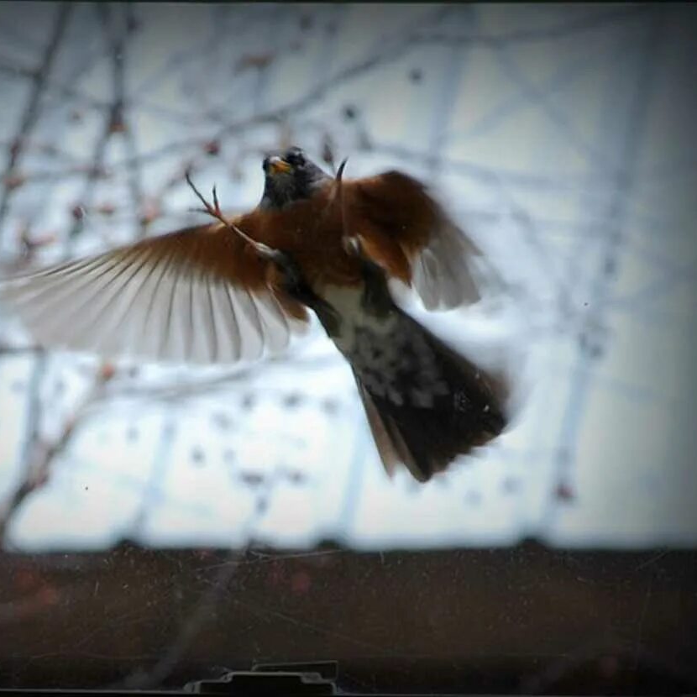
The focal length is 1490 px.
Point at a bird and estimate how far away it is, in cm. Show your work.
Position in the image: (287, 284)
Edge pixels: (9, 280), (506, 380)
Apparent size = √((506 - 9)² + (380 - 280)²) = 507 px
Real size ≈ 25.0 cm
Depth = focal length · real size / apparent size = 1490 · 25.0 / 507 = 73.5 cm
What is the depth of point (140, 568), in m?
0.72
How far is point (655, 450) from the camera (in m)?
0.71
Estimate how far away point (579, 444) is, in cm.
71.8
